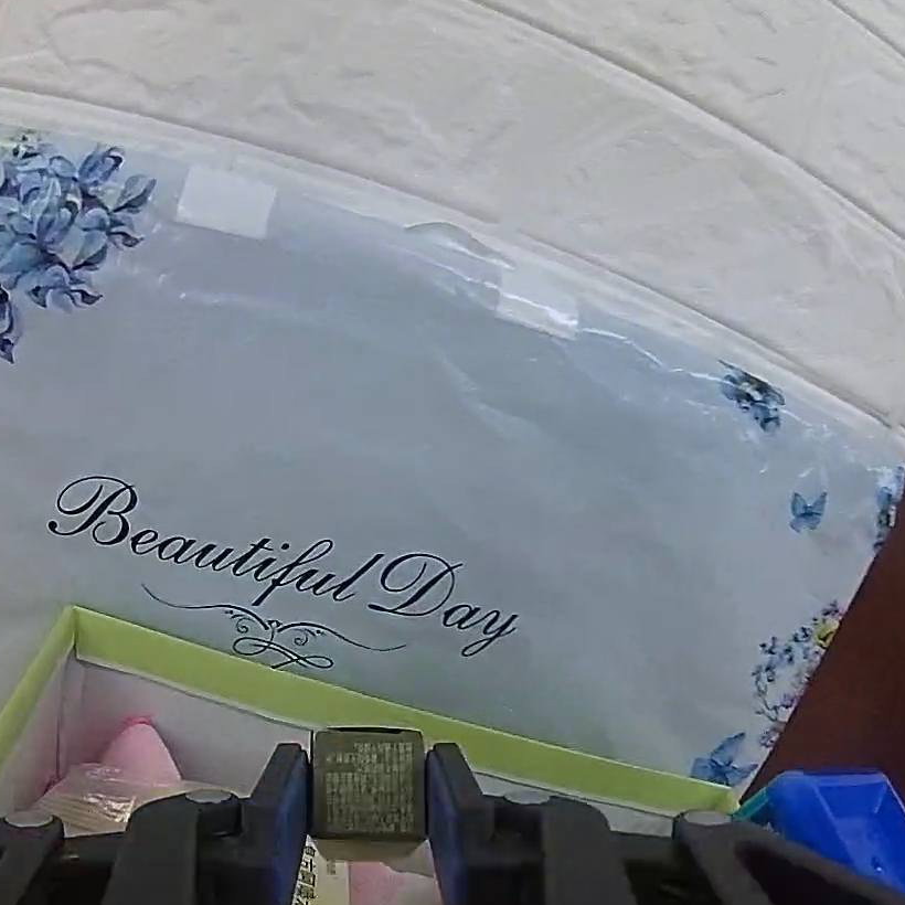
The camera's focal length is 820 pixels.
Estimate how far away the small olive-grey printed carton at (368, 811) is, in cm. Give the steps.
Real span ≈ 2.3 cm
Edge pixels: (368, 727), (368, 858)
Apparent span = 858 - 727 = 131 px
Distance = focal length * real span / apparent span = 820 * 2.3 / 131 = 14.4 cm
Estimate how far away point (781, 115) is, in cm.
25.2
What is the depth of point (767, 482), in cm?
29.1
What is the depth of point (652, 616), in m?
0.31
